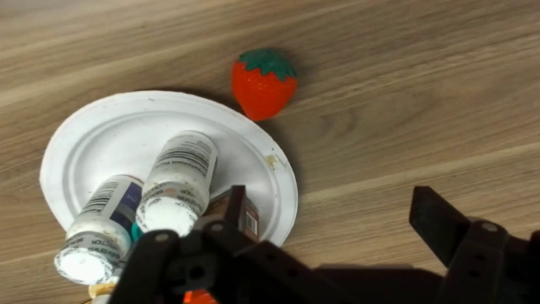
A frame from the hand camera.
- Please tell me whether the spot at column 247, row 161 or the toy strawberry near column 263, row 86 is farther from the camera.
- The spot at column 247, row 161
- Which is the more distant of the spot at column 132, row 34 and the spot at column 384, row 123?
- The spot at column 384, row 123
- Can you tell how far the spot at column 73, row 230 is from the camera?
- 22.5 centimeters
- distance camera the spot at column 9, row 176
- 27.9 centimeters
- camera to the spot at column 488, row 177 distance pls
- 29.6 centimeters
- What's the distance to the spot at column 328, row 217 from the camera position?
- 31.7 centimeters
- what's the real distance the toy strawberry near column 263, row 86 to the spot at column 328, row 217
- 17.2 centimeters
